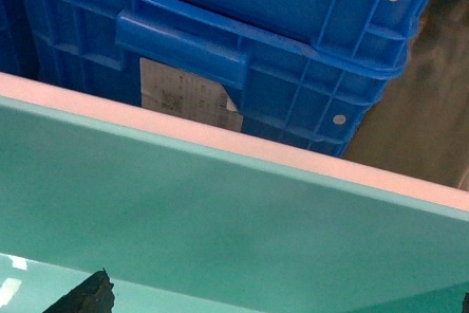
the dark blue crate located at <298, 95> left/right of gripper: right
the dark blue crate located at <298, 95> distance along gripper axis: 25 centimetres
